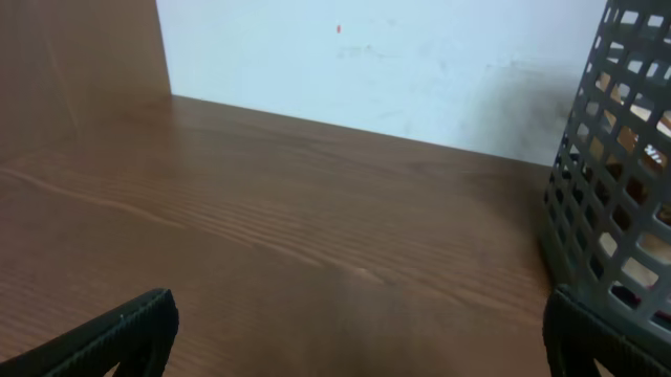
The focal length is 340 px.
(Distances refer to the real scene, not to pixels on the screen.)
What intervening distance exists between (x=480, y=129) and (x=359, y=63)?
232 millimetres

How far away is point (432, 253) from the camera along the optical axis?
36.9 centimetres

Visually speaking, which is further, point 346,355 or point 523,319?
point 523,319

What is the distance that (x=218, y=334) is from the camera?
0.879 ft

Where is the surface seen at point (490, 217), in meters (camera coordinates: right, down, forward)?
(0.195, 0.035, 0.435)

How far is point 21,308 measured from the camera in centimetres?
27.3

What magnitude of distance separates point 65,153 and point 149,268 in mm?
298

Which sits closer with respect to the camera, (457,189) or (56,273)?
(56,273)

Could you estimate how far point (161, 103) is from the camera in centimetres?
66.8

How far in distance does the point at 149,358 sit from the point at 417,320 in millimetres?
250

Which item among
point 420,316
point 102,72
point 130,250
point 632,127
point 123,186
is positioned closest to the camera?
point 632,127

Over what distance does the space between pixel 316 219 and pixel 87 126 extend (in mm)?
442

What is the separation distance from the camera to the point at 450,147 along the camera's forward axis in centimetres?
60.3

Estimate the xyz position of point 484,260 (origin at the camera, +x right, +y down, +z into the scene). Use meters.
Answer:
(0.159, 0.076, 0.366)

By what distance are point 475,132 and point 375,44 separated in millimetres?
222

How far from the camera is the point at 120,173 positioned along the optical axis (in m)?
0.450

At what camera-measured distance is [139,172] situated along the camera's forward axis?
0.456 metres

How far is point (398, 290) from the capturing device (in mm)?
321

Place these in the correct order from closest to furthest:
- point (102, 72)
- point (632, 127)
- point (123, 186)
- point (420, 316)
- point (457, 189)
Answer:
point (632, 127) < point (420, 316) < point (123, 186) < point (457, 189) < point (102, 72)

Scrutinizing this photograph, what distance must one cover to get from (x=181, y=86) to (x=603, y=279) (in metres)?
0.736

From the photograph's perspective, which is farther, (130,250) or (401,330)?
(130,250)

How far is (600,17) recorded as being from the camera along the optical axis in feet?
1.468

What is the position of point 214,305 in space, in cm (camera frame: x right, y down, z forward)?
(-10.6, 9.9, 29.1)
